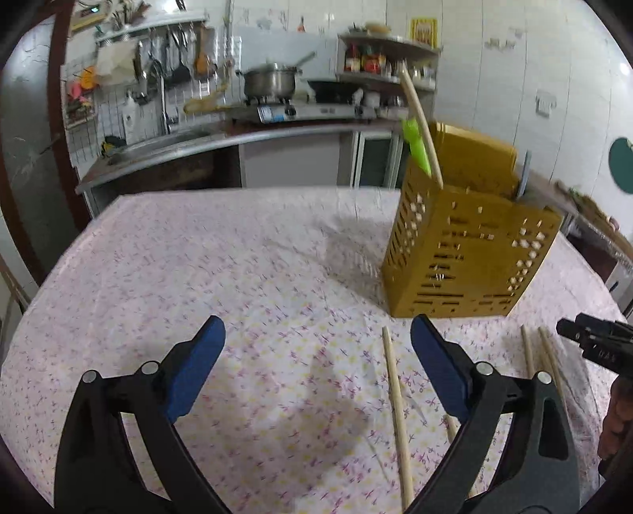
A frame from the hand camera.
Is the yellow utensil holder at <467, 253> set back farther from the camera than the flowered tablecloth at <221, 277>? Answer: No
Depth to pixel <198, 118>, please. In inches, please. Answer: The camera is 41.0 inches from pixel <198, 118>.
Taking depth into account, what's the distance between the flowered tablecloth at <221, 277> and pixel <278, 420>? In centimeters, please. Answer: My estimate is 14.9 centimeters.
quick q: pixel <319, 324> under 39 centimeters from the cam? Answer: Yes
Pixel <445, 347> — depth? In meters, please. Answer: 0.077 meters from the camera.
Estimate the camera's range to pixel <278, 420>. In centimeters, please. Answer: 13.3 centimeters.
